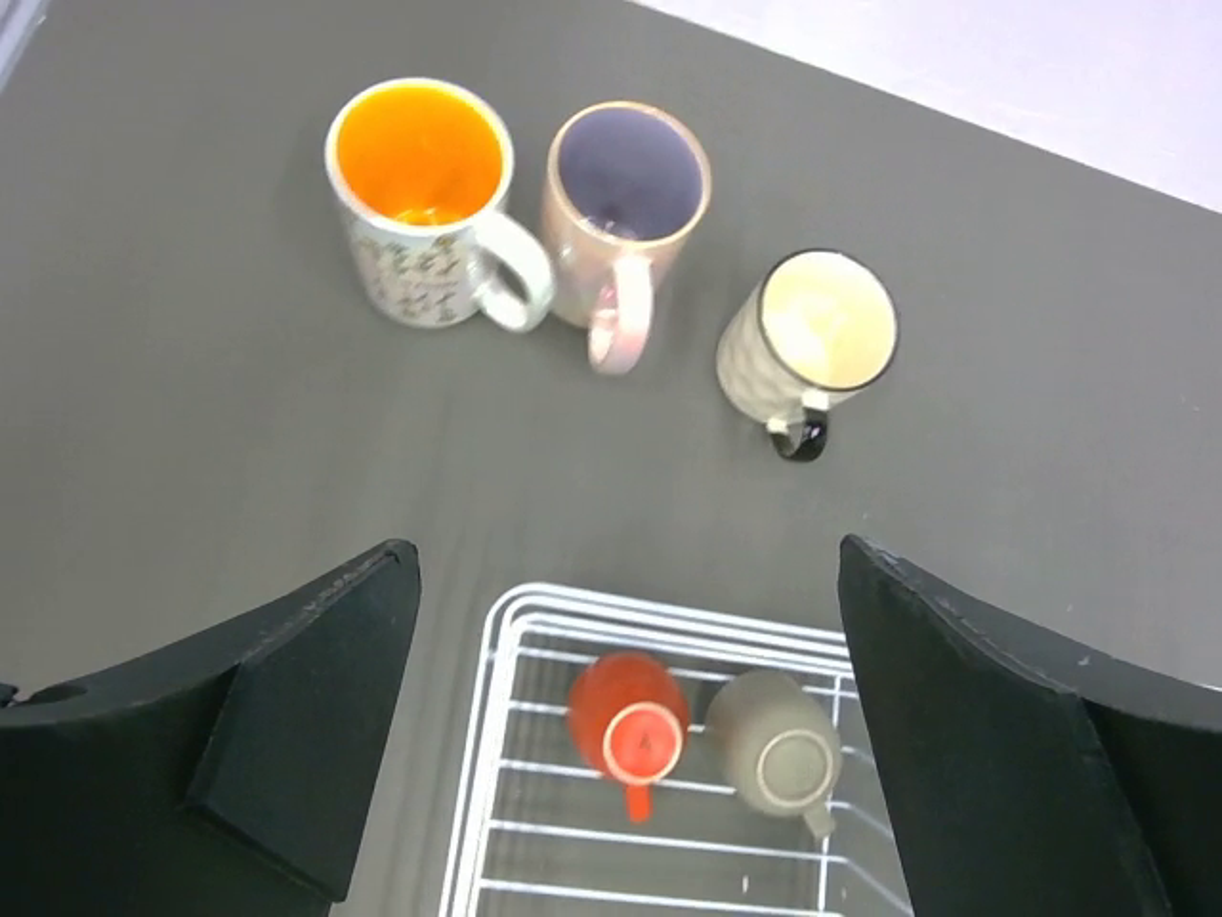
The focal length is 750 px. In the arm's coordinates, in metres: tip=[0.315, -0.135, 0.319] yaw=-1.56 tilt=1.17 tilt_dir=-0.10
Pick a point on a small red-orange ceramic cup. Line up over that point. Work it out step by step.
Small red-orange ceramic cup: pixel (631, 717)
Spot straight below the gripper: (503, 636)
Gap right in the image ~ 0.056 m
Gap up in the image ~ -0.042 m
Image right, in the arm's axes = (cos(yaw), sin(yaw)) = (cos(-1.56), sin(-1.56)) = (0.011, -1.000)
Image up, in the arm's axes = (-sin(yaw), cos(yaw)) = (1.000, 0.011)
Move = gap right * image right + gap up * image up = 0.056 * (0.011, -1.000) + (-0.042) * (1.000, 0.011) = (-0.041, -0.056) m
Goal = tip + move = (0.315, -0.135) + (-0.041, -0.056) = (0.274, -0.191) m
Distance to move = sqrt((-0.041)**2 + (-0.056)**2) = 0.069 m
Already lined up (within 0.02 m)? 0.069 >= 0.02, so no
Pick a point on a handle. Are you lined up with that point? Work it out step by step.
Handle: pixel (621, 316)
Spot straight below the gripper: (503, 636)
Gap right in the image ~ 0.046 m
Gap up in the image ~ 0.159 m
Image right, in the arm's axes = (cos(yaw), sin(yaw)) = (cos(-1.56), sin(-1.56)) = (0.011, -1.000)
Image up, in the arm's axes = (-sin(yaw), cos(yaw)) = (1.000, 0.011)
Move = gap right * image right + gap up * image up = 0.046 * (0.011, -1.000) + 0.159 * (1.000, 0.011) = (0.160, -0.044) m
Goal = tip + move = (0.315, -0.135) + (0.160, -0.044) = (0.475, -0.179) m
Distance to move = sqrt(0.160**2 + (-0.044)**2) = 0.166 m
Lined up (within 0.02 m)? 0.166 >= 0.02, so no
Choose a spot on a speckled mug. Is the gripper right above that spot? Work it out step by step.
Speckled mug: pixel (426, 276)
Spot straight below the gripper: (503, 636)
Gap right in the image ~ -0.055 m
Gap up in the image ~ 0.181 m
Image right, in the arm's axes = (cos(yaw), sin(yaw)) = (cos(-1.56), sin(-1.56)) = (0.011, -1.000)
Image up, in the arm's axes = (-sin(yaw), cos(yaw)) = (1.000, 0.011)
Move = gap right * image right + gap up * image up = -0.055 * (0.011, -1.000) + 0.181 * (1.000, 0.011) = (0.180, 0.057) m
Goal = tip + move = (0.315, -0.135) + (0.180, 0.057) = (0.495, -0.078) m
Distance to move = sqrt(0.180**2 + 0.057**2) = 0.189 m
Lined up (within 0.02 m)? 0.189 >= 0.02, so no
